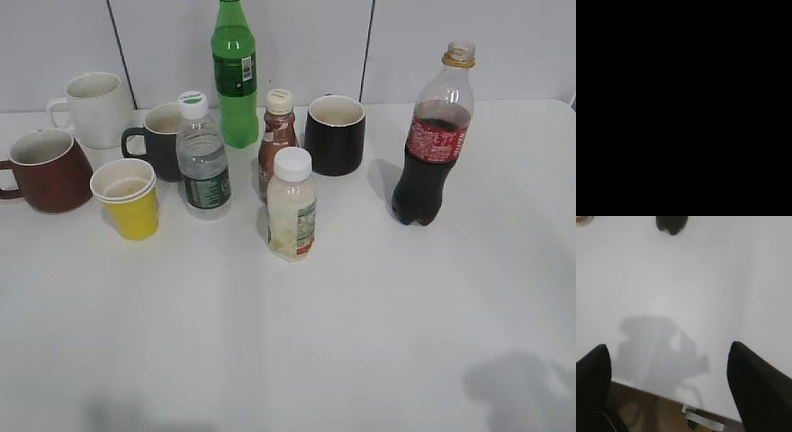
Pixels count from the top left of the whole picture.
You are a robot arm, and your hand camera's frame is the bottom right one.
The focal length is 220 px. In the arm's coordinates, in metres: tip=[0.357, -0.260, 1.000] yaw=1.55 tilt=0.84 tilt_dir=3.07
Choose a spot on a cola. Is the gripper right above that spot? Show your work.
Cola: at (672, 222)
Where the gripper would land: (659, 393)
Offset right in the image ≈ 0.022 m
Offset up in the image ≈ 0.299 m
Image right, in the arm's axes = (cos(yaw), sin(yaw)) = (cos(1.55), sin(1.55)) = (0.021, 1.000)
Image up, in the arm's axes = (-sin(yaw), cos(yaw)) = (-1.000, 0.021)
Move = offset right · image right + offset up · image up = 0.022 · (0.021, 1.000) + 0.299 · (-1.000, 0.021) = (-0.299, 0.028) m
Goal = tip + move = (0.357, -0.260) + (-0.299, 0.028) = (0.058, -0.232) m
Distance to move = √((-0.299)² + 0.028²) = 0.300 m
Lined up (within 0.02 m)? 0.300 ≥ 0.02, so no
